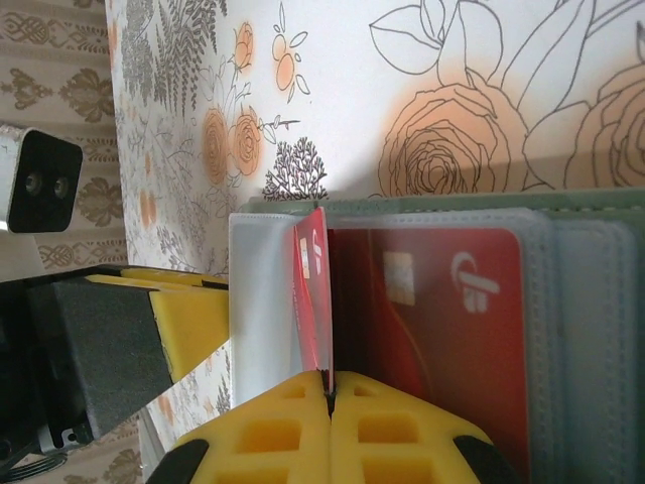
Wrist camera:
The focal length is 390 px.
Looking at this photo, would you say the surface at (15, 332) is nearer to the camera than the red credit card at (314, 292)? nope
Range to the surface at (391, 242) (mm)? 85 mm from the camera.
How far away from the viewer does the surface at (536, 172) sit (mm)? The surface at (536, 172) sits about 70 mm away.
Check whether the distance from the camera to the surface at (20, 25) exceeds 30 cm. yep
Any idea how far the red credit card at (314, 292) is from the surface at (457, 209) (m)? approx 0.038 m
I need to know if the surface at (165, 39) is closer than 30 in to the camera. yep
